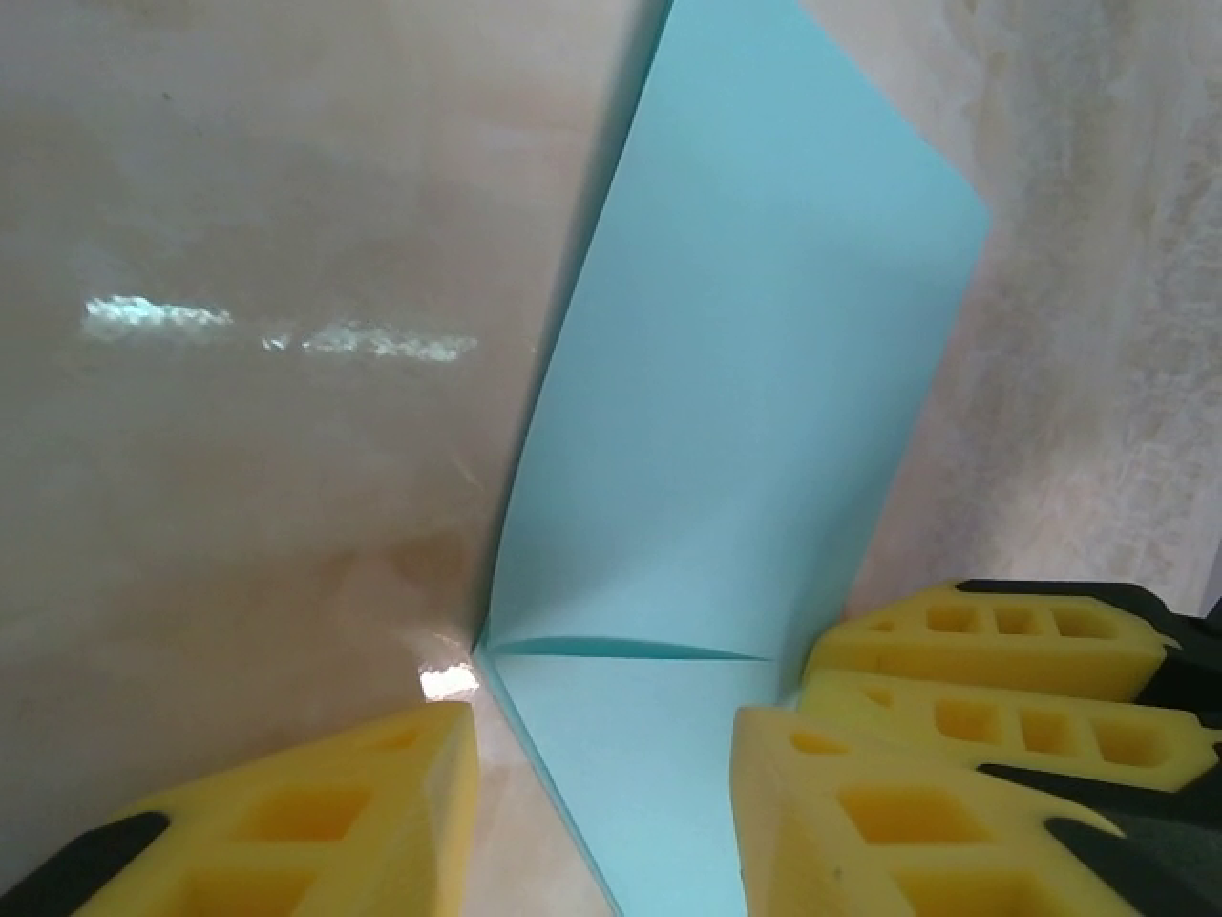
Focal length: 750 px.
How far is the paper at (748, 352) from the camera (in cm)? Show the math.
Physical size ≈ 13.4 cm
Opposite edges: (582, 838), (848, 62)
Size in the image = sqrt((848 - 582)^2 + (838 - 62)^2) = 820 px
Depth = focal length * physical size / size in the image = 750 * 13.4 / 820 = 12.3 cm
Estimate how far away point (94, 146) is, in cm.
5.9
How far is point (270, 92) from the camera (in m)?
0.067
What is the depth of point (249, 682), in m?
0.079
